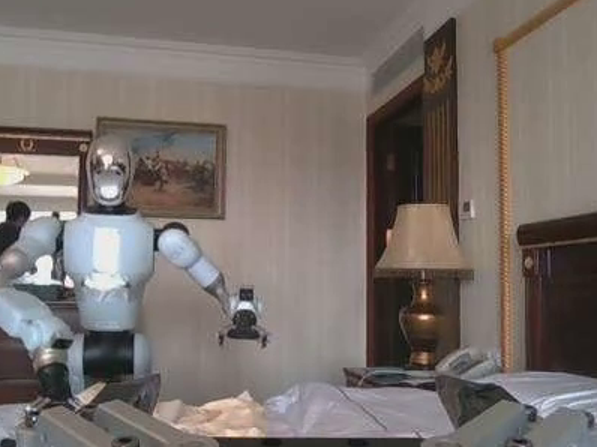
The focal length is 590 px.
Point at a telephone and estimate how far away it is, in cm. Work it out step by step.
Location: (470, 363)
Opposite edges: (438, 363), (500, 363)
Apparent size = 500 - 438 = 62 px
Physical size: about 22.9 cm
Depth = focal length * physical size / apparent size = 590 * 22.9 / 62 = 217.9 cm
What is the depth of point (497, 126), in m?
2.47
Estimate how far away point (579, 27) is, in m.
2.01
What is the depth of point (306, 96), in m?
3.94
